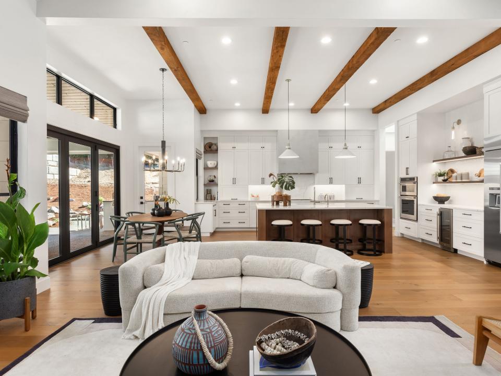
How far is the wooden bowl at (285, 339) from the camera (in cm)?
129.0
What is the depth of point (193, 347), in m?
1.265
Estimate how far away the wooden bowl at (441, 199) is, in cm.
582.6
